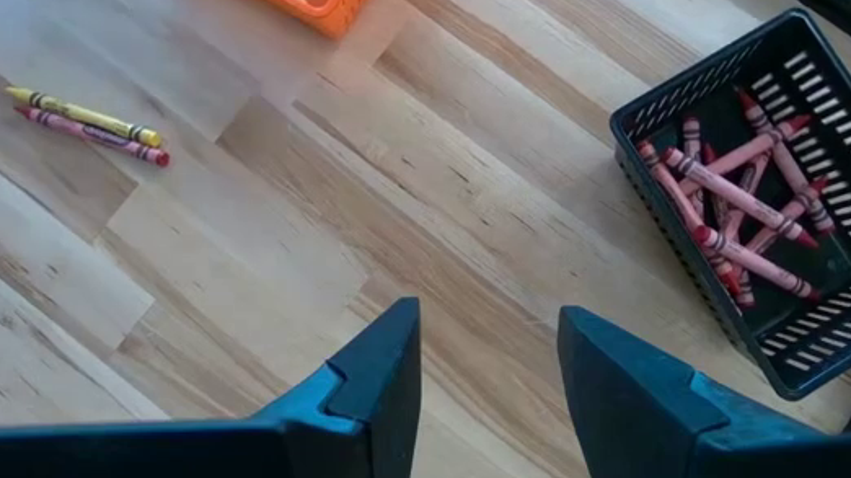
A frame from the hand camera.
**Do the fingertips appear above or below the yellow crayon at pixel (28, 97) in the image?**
below

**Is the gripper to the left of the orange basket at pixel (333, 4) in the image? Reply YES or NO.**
NO

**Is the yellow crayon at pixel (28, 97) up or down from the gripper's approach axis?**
up

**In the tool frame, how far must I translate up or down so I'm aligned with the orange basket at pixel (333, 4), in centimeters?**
up: 7.1 cm

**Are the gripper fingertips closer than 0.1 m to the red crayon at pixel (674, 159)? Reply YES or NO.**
NO

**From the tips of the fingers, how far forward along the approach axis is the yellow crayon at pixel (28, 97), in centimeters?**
about 21.1 cm

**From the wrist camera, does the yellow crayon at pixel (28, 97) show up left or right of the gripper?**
left

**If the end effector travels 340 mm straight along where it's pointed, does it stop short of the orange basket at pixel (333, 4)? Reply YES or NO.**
NO

